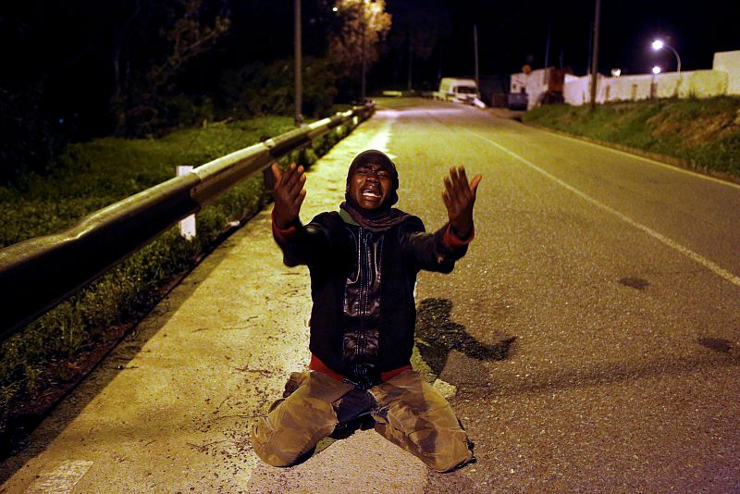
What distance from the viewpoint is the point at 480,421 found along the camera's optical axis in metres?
3.56

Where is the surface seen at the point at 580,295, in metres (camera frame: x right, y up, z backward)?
(1.59, -0.37, -5.73)

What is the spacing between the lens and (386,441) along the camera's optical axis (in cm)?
339

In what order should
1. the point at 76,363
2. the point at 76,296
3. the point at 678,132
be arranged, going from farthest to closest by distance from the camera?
the point at 678,132 → the point at 76,296 → the point at 76,363

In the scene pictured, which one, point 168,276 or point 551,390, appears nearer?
point 551,390

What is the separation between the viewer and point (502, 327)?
16.3 ft

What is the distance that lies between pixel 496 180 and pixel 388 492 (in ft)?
32.1

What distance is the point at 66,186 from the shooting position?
11031mm

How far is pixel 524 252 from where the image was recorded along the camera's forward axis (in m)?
7.15

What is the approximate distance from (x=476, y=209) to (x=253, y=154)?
9.39 feet

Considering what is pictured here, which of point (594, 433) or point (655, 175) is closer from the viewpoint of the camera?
point (594, 433)

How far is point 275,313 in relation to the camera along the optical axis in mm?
5168

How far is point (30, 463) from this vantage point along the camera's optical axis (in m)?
3.11

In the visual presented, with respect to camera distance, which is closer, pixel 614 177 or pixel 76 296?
pixel 76 296

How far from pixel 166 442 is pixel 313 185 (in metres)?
8.32

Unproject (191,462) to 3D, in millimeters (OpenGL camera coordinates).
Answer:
(-740, -894, -3145)

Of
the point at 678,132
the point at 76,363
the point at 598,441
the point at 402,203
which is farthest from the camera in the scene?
the point at 678,132

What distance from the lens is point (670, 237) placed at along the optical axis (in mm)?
7992

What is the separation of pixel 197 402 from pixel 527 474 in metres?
1.63

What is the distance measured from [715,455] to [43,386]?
322 cm

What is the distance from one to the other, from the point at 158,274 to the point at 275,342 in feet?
5.53

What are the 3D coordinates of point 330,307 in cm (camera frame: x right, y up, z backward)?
(-18, -27, -338)

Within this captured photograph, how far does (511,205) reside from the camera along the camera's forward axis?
9789 mm
